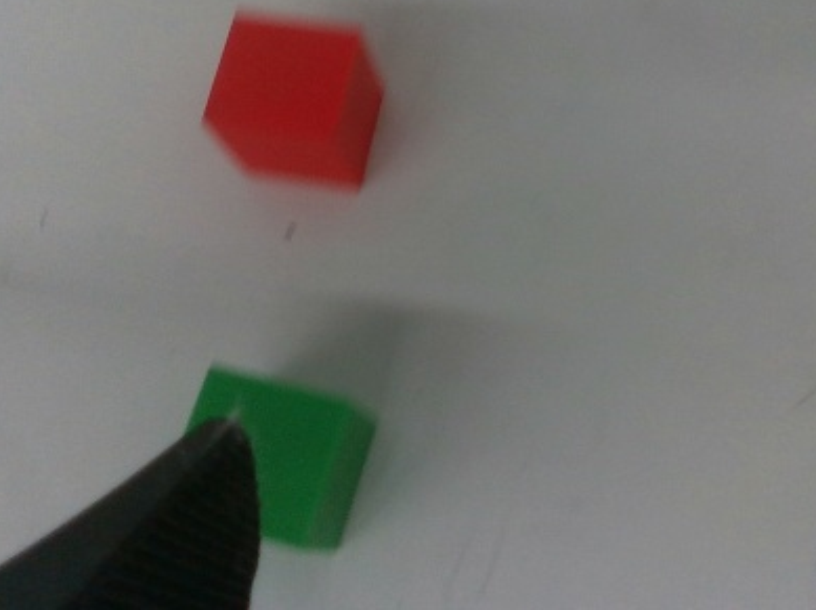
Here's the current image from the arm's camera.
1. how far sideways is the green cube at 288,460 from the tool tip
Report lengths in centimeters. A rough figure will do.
7 left
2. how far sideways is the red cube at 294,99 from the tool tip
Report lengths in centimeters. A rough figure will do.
8 left
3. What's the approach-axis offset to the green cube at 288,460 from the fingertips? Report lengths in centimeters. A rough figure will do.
15
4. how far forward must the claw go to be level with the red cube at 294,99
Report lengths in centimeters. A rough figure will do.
23
